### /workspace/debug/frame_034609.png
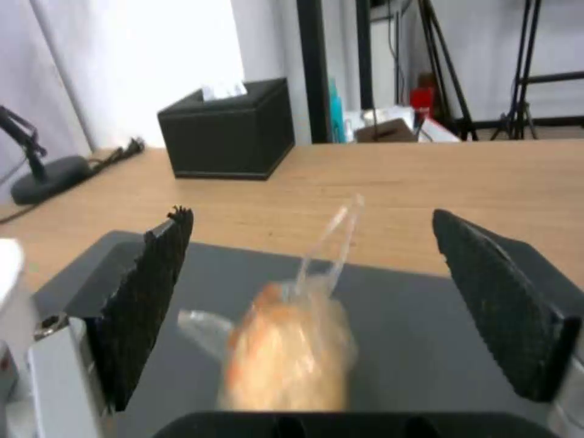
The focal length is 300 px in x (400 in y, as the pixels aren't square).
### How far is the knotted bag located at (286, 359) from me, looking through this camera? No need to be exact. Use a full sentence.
The range from the camera to the knotted bag located at (286, 359) is 18 cm.

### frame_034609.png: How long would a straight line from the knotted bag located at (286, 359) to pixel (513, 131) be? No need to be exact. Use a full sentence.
In the real scene, the knotted bag located at (286, 359) and pixel (513, 131) are separated by 219 cm, point to point.

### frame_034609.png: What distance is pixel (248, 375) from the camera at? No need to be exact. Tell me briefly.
The camera sees pixel (248, 375) at a depth of 18 cm.

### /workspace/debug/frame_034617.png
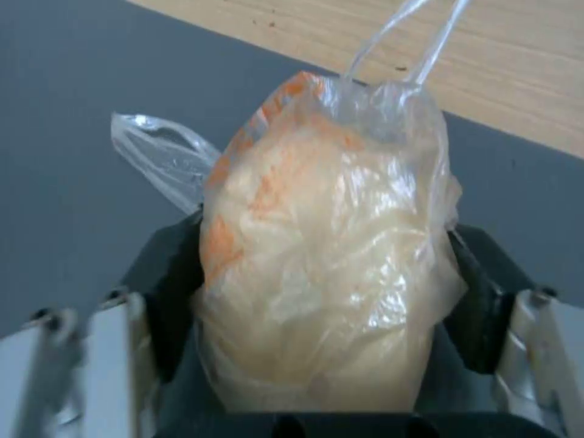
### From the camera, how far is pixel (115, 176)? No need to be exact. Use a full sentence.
Relative to the camera, pixel (115, 176) sits at a depth of 15 cm.

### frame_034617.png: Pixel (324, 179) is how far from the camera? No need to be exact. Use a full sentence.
From where the picture was taken, pixel (324, 179) is about 9 cm away.

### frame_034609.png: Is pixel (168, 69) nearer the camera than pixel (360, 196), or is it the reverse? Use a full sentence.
Comparing pixel (168, 69) with pixel (360, 196), the nearer to the camera is pixel (360, 196).

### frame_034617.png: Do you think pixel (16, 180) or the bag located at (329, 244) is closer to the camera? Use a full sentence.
Comparing pixel (16, 180) and the bag located at (329, 244), the smaller distance from the camera belongs to the bag located at (329, 244).

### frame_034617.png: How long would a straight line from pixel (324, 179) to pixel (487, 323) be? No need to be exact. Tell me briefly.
Pixel (324, 179) and pixel (487, 323) are 6 cm apart.

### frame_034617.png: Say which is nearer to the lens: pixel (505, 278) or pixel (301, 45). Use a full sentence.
In the depth comparison of pixel (505, 278) and pixel (301, 45), the closer one is pixel (505, 278).

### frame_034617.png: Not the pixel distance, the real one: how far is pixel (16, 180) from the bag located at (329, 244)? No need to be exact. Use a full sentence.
The 3D distance between pixel (16, 180) and the bag located at (329, 244) comes to 16 cm.

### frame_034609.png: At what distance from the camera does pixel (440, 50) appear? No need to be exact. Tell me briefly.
Pixel (440, 50) appears at a camera distance of 227 cm.

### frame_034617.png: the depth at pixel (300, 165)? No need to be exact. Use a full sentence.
From where the picture was taken, pixel (300, 165) is about 9 cm away.

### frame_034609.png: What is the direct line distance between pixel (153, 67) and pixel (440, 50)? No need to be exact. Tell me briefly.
The straight-line distance between pixel (153, 67) and pixel (440, 50) is 229 cm.

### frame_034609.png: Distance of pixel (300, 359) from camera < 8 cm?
No.

